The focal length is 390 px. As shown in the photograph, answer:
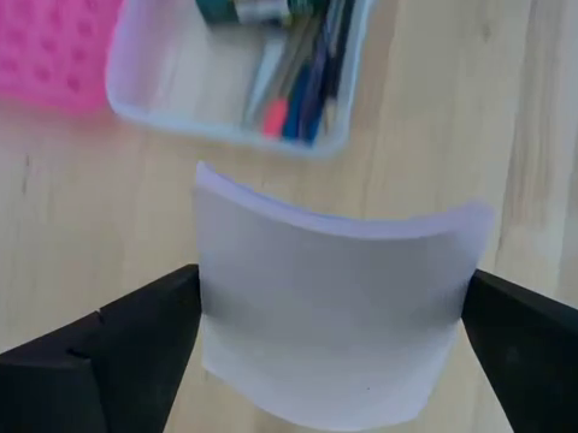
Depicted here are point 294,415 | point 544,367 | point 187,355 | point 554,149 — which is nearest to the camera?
point 544,367

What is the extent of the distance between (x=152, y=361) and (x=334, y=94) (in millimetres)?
200

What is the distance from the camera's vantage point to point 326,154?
249 mm

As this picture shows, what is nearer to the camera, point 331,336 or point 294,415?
point 331,336

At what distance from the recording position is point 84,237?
23.4cm

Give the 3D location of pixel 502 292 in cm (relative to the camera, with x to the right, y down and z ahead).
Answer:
(4.8, 1.7, 8.6)

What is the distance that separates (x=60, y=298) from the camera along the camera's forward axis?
23.1cm

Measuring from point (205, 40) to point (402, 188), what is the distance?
0.157 m

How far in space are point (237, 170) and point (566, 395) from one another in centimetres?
20.3

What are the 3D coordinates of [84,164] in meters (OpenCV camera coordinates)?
(-0.123, -0.032, 0.236)

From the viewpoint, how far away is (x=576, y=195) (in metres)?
0.266

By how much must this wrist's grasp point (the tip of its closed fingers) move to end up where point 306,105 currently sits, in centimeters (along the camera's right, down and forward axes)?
(-0.2, -8.6, 12.3)

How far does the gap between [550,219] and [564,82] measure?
0.098 m

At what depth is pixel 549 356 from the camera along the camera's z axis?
0.236 feet

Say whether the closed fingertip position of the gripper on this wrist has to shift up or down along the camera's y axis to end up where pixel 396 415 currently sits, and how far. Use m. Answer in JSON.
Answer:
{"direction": "down", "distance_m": 0.041}

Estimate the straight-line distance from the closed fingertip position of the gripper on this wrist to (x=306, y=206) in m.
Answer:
0.140

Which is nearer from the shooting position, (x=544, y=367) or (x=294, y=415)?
(x=544, y=367)

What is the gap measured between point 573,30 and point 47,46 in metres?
0.350

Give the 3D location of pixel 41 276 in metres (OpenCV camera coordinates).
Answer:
(-0.146, 0.035, 0.230)

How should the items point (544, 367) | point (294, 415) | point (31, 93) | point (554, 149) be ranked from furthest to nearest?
point (554, 149), point (31, 93), point (294, 415), point (544, 367)

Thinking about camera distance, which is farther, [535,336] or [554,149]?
[554,149]

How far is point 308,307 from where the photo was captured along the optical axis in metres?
0.094

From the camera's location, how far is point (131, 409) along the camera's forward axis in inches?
2.80

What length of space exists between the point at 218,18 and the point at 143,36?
0.048 metres

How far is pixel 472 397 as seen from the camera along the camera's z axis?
0.823 feet

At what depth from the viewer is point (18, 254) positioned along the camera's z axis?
0.754ft

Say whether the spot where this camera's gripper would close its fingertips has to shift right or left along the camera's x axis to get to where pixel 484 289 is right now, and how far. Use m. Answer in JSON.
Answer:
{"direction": "right", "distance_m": 0.035}
